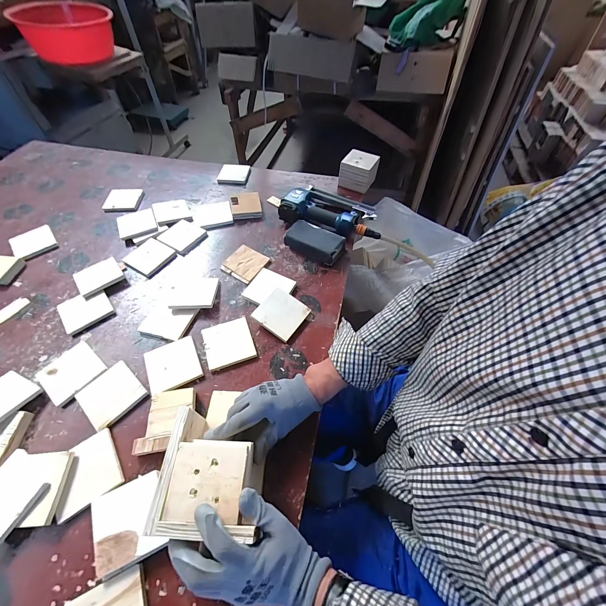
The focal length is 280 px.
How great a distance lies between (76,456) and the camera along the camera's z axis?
43.3 centimetres

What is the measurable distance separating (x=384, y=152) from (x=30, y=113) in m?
1.701

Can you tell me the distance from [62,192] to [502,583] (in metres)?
1.167

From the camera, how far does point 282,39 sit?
116.2 centimetres

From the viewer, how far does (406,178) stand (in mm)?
1671

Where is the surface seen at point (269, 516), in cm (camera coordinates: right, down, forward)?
(-4.0, 25.5, 33.7)

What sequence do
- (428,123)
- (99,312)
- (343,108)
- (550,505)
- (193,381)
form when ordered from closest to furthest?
(550,505) → (193,381) → (99,312) → (428,123) → (343,108)

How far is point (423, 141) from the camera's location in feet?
4.752

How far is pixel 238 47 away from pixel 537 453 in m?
1.586

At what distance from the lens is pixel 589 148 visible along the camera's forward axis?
1.458m

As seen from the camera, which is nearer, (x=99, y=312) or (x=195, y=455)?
(x=195, y=455)

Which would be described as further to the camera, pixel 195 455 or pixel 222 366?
pixel 222 366

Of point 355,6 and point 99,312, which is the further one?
point 355,6

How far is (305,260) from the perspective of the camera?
67.8 centimetres

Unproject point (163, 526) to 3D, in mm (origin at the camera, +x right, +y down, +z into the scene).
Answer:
(-159, 256, 322)

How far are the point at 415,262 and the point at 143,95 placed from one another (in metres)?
2.000

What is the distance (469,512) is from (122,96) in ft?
8.095

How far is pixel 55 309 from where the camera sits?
1.940ft

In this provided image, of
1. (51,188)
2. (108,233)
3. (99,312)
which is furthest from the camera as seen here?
(51,188)

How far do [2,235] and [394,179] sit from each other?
5.604 feet

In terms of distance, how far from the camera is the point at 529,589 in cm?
19.5

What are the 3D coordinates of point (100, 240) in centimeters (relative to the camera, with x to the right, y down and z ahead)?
(-51.0, -15.8, 70.7)

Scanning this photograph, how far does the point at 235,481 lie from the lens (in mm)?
344
